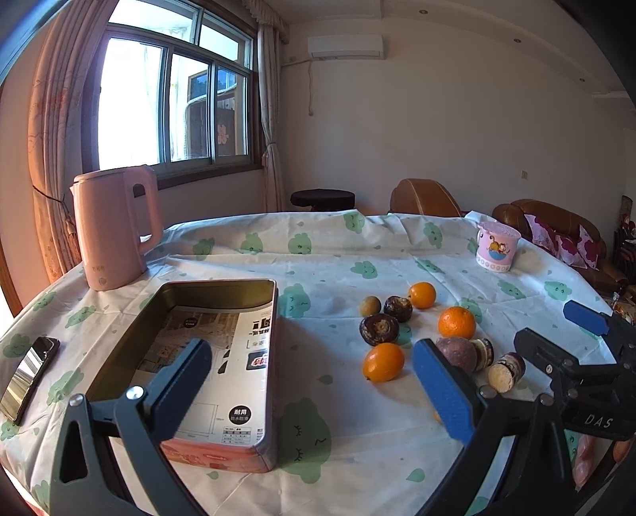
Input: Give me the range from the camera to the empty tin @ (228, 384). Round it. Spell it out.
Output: eight inches
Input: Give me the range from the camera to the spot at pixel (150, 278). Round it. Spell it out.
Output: fifteen inches
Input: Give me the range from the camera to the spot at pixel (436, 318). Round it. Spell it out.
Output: eleven inches
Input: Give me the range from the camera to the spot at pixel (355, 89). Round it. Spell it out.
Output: seventy-eight inches
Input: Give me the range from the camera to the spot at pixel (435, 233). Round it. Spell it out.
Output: nineteen inches
